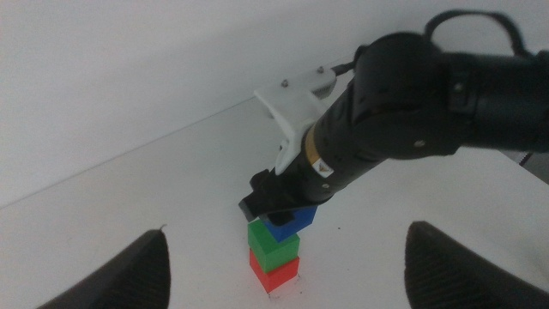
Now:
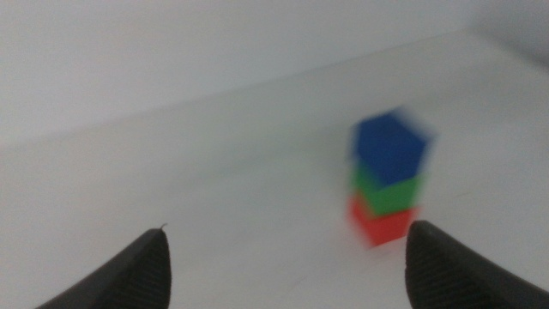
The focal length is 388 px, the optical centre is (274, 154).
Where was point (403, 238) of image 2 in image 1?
[301, 271]
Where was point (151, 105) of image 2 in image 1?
[64, 170]
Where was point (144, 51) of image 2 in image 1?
[49, 128]
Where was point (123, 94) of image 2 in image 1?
[34, 168]
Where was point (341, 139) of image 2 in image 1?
[248, 181]
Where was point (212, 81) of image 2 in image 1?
[122, 137]
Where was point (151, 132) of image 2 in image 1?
[68, 199]
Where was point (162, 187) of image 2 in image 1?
[87, 258]
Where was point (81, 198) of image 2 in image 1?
[11, 282]
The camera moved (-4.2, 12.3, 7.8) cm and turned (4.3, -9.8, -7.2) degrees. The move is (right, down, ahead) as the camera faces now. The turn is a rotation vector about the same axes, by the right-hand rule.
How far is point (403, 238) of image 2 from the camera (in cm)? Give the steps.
In image 1: (301, 271)
Lens distortion: small
Without the rotation = (301, 271) rotated by (-4.3, 9.8, 7.2) degrees = (353, 314)
Shift in y = 314 - 238 = 76 px
Pixels from centre = 314 - 154 = 160 px
Depth = (focal length * move down - pixels from centre * move ahead) / shift = (388 * 12.3 - 160 * 7.8) / 76 = (4772.4 - 1248) / 76 = 3524.4 / 76 = 46.4 cm
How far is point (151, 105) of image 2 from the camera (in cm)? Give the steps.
In image 1: (64, 170)
Lens distortion: small
Without the rotation = (64, 170) rotated by (-4.3, 9.8, 7.2) degrees = (141, 176)
Shift in y = 176 - 105 = 71 px
Pixels from centre = 176 - 154 = 22 px
Depth = (focal length * move down - pixels from centre * move ahead) / shift = (388 * 12.3 - 22 * 7.8) / 71 = (4772.4 - 171.6) / 71 = 4600.8 / 71 = 64.8 cm
